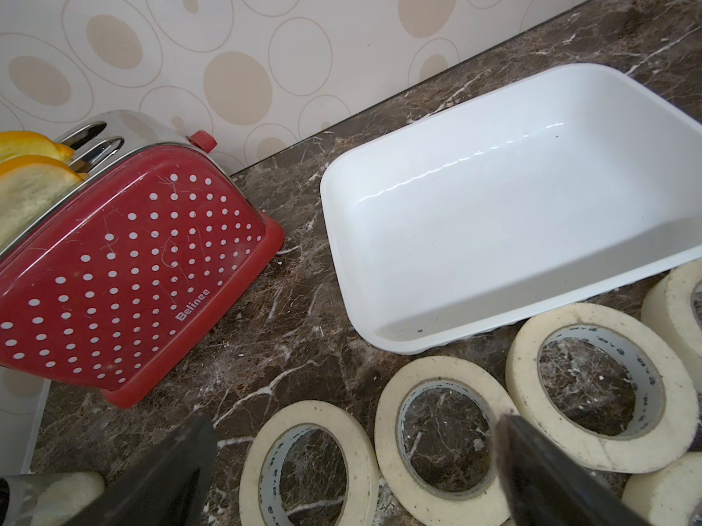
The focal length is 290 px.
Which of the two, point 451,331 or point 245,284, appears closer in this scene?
point 451,331

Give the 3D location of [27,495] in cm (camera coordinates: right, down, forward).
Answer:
(-28.6, 19.2, 26.4)

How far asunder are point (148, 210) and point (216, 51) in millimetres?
300

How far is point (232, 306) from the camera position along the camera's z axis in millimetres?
396

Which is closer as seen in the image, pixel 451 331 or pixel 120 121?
pixel 451 331

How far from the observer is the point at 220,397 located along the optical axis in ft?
1.111

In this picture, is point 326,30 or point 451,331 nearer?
point 451,331

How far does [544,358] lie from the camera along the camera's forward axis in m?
0.271

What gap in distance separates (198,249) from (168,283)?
4.4 cm

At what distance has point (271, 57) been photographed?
18.27 inches

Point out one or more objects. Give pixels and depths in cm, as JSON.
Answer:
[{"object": "toaster", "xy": [119, 292], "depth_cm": 28.1}, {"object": "tape", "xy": [523, 373], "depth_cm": 23.8}]

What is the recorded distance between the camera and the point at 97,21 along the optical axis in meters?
0.379

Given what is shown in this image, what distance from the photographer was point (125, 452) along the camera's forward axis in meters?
0.338

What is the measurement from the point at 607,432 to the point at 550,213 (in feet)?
0.677

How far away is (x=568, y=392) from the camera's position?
0.833 ft

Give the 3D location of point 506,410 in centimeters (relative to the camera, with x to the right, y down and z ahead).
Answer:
(12.2, 10.8, 23.0)

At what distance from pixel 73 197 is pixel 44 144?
7.6 cm

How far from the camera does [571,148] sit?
14.51 inches
